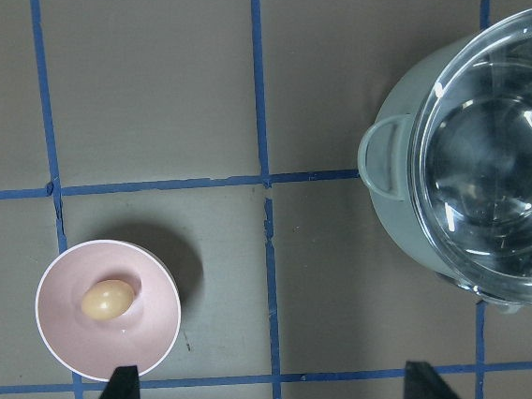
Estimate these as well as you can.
Question: Relative to the hand, does the pot at [395, 208] fall on the left or right? Reply in plain English.
Answer: The answer is right.

Question: How much further along its pointing direction must the tool tip go to reach the level of the pot at [395, 208]? I need it in millimetres. Reply in plain English.
Answer: 245 millimetres along the approach axis.

Question: Estimate depth: the egg at [108, 299]. I need it in millimetres. Reply in plain English.
Answer: 470 millimetres or so.

Question: With respect to the gripper, is the egg at [108, 299] located on the left or on the right? Reply in plain English.
Answer: Should be left.

